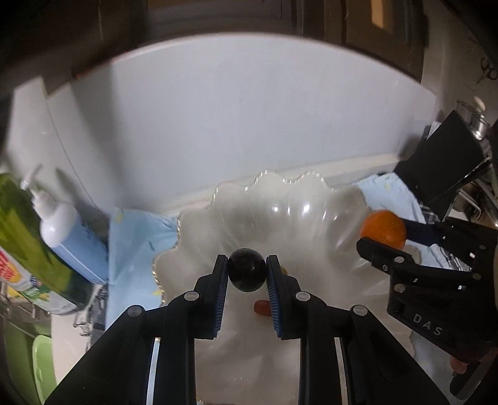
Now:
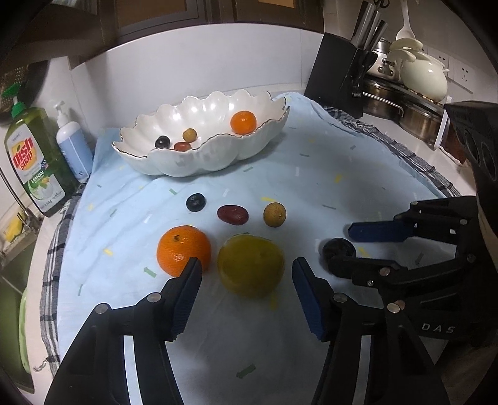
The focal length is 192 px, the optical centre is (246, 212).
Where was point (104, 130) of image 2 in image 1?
[120, 212]
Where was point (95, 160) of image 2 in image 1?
[112, 264]
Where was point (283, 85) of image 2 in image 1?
[379, 155]
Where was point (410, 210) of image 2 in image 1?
moved
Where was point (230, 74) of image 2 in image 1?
[330, 137]
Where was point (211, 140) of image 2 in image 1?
out of view
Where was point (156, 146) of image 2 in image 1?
hidden
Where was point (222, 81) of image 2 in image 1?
[318, 148]
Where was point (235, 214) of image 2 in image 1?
out of view
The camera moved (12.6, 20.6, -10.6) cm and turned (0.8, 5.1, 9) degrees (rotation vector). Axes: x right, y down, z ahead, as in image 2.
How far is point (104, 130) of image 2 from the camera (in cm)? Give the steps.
Match in image 1: (120, 212)
Lens distortion: too large to triangulate
Depth by eye: about 29.9 cm
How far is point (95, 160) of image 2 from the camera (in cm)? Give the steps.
Match in image 1: (112, 264)
Lens distortion: too large to triangulate
Depth by eye: about 29.3 cm
